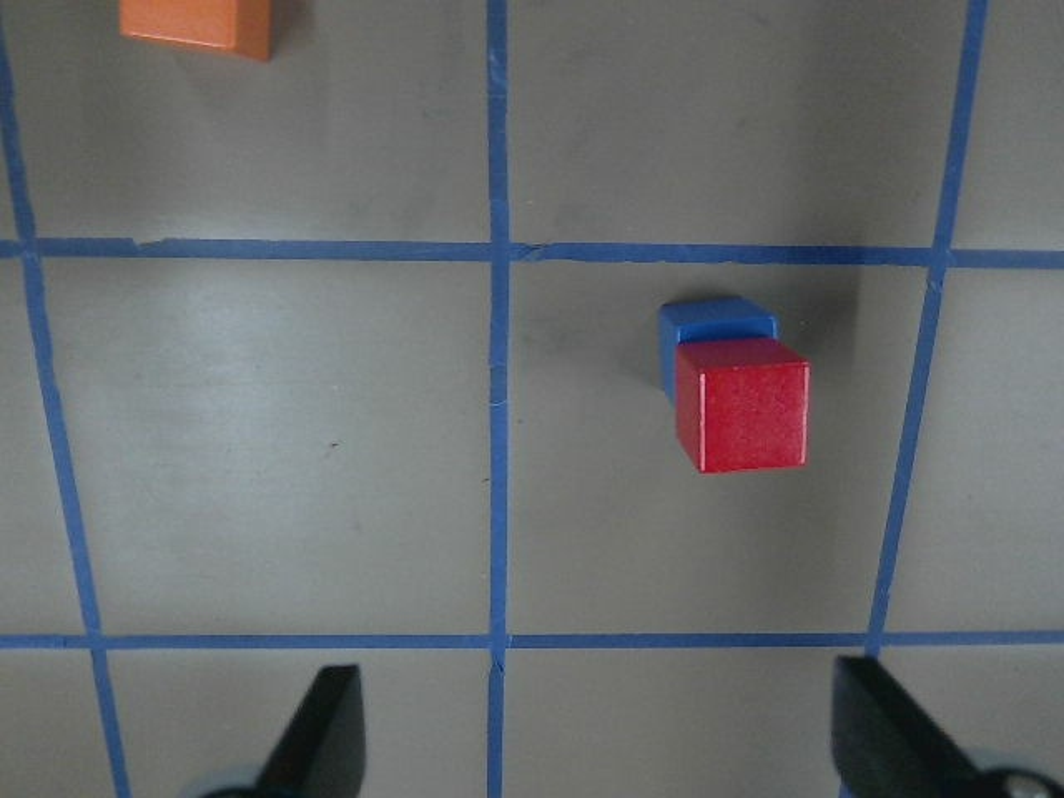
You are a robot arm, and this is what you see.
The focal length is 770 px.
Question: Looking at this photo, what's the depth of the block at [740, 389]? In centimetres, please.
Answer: 34.0 cm.

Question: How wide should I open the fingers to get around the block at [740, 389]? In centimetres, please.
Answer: Roughly 6.2 cm.

